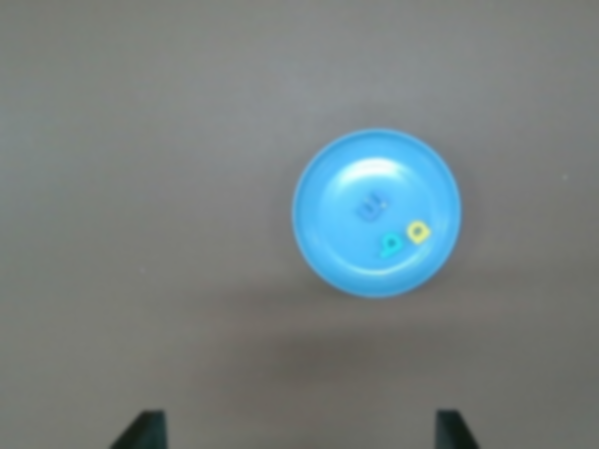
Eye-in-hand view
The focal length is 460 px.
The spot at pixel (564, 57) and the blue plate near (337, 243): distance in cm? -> About 34.5 centimeters apart.
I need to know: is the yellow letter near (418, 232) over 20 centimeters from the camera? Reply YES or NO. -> YES
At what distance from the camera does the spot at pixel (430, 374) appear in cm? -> The depth is 57.2 centimeters.
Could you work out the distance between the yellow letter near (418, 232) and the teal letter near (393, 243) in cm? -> Around 3.2 centimeters, point to point.
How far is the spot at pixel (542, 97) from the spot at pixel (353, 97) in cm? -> Approximately 22.6 centimeters.
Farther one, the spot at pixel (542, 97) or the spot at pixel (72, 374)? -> The spot at pixel (72, 374) is further away.
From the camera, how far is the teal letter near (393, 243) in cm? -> Depth: 55.1 centimeters.
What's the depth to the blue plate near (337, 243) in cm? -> 55.9 centimeters, roughly.
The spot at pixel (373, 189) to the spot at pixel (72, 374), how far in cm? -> Around 46.6 centimeters.
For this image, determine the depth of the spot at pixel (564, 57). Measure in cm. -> 52.3 centimeters.
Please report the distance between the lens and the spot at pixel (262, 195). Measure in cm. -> Maybe 57.2 centimeters.
